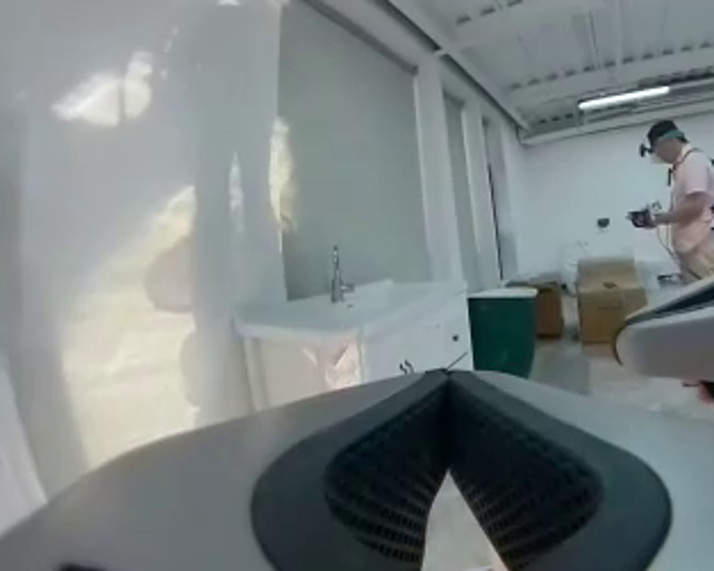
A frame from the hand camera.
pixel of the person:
[692, 192]
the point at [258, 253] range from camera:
4.9 ft.
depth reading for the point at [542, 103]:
12.7 ft.
